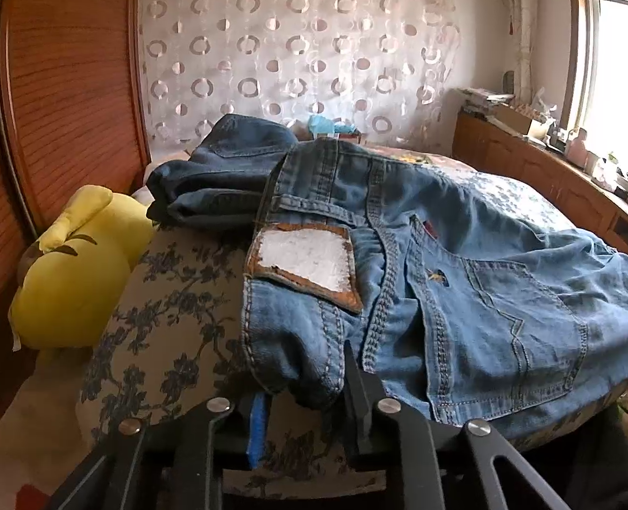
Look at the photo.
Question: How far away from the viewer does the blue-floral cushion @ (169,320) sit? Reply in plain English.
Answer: The depth is 0.21 metres.

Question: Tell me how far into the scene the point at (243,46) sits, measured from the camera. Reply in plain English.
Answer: Looks like 1.62 metres.

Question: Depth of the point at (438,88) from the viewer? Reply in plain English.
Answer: 1.89 metres, roughly.

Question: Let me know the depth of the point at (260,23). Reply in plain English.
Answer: Its depth is about 1.54 metres.

